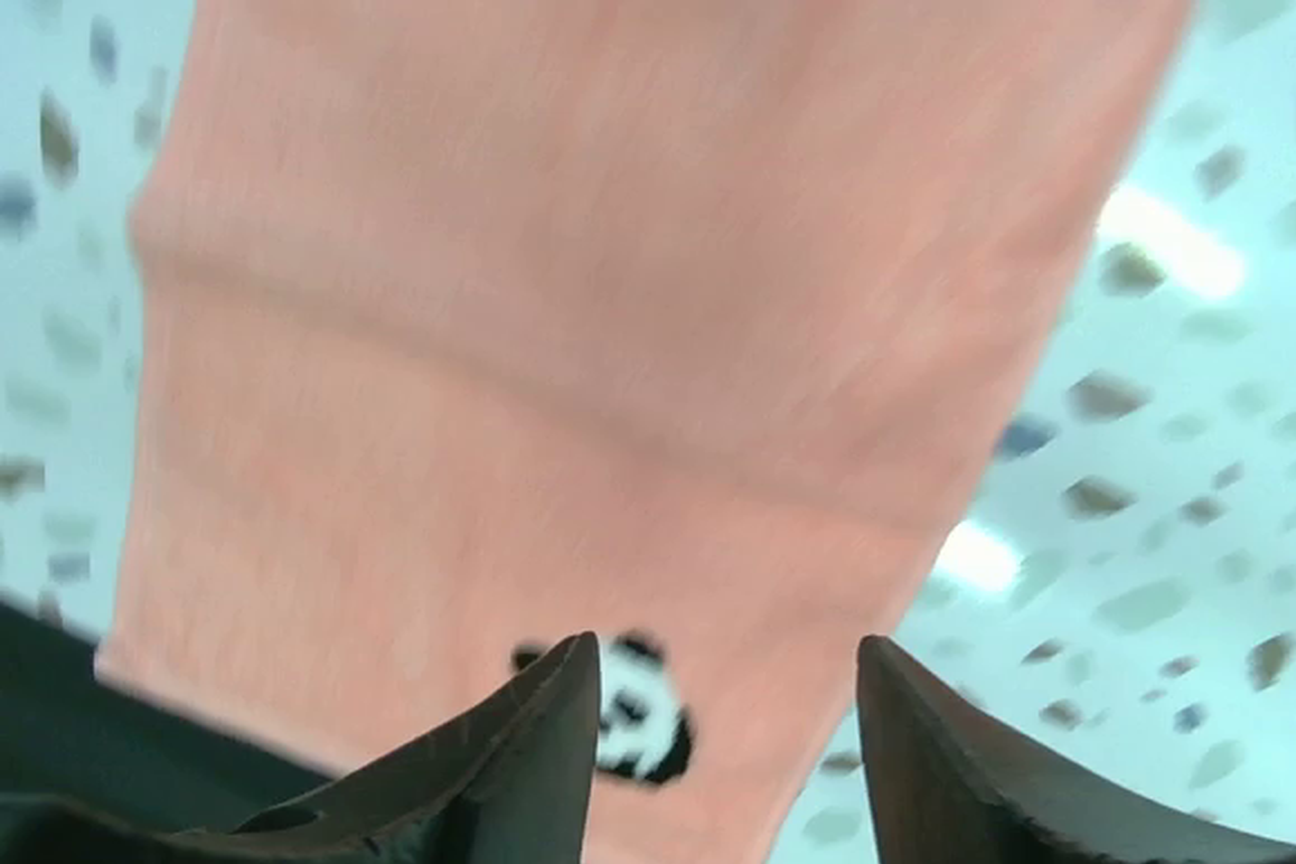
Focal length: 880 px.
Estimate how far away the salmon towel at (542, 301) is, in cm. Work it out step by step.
True span ≈ 25.3 cm
Endpoints: (161, 153), (979, 472)
Span in pixels = √((979 − 161)² + (472 − 153)²) = 878 px
Depth = focal length × true span ÷ span in pixels = 880 × 25.3 ÷ 878 = 25.4 cm
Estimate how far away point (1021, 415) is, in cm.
25.7
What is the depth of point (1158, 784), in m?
0.301
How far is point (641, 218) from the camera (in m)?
0.244
